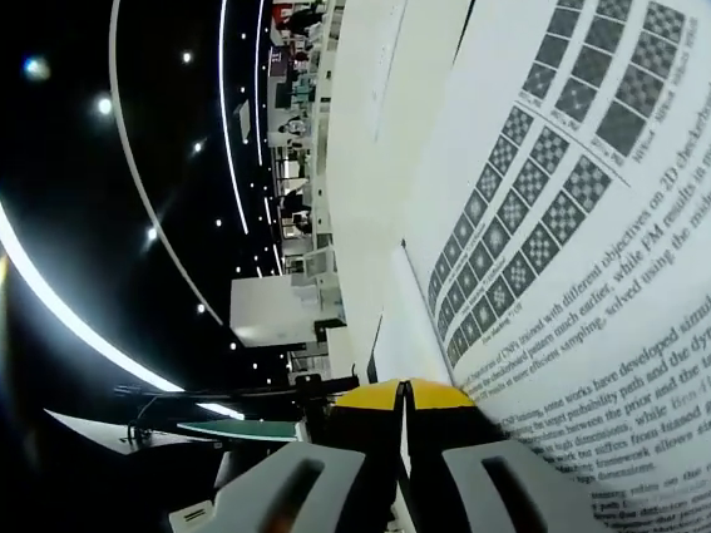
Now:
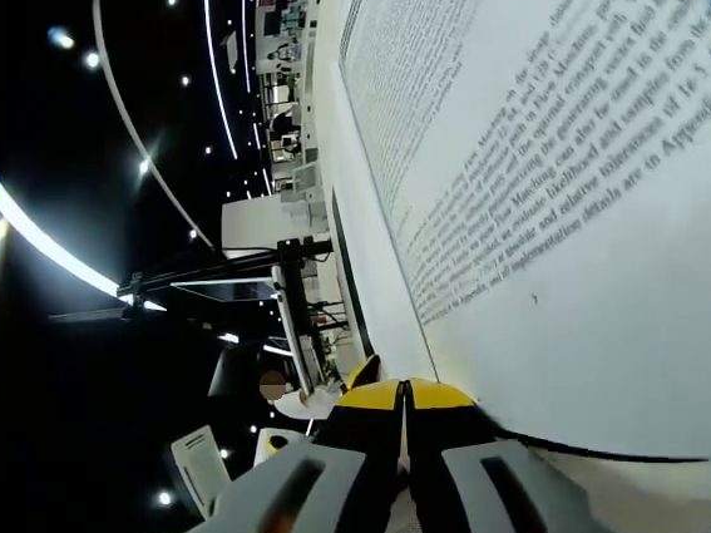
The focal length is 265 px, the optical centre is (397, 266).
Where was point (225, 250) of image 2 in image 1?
[233, 327]
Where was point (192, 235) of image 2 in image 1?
[200, 309]
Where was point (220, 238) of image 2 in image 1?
[228, 316]
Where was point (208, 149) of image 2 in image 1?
[219, 222]
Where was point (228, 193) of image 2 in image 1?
[238, 269]
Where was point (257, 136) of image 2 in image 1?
[268, 210]
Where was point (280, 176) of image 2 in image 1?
[290, 252]
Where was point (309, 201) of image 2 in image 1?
[320, 286]
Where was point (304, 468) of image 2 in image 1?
on the gripper
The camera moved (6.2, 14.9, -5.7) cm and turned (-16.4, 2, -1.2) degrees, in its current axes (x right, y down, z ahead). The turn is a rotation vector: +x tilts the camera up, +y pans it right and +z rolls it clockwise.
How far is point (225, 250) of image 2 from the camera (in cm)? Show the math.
In image 1: (233, 327)
Lens distortion: too large to triangulate
Depth by eye ≈ 388.9 cm
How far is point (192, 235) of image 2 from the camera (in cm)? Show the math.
In image 1: (200, 309)
Lens distortion: too large to triangulate
Depth by eye ≈ 311.4 cm
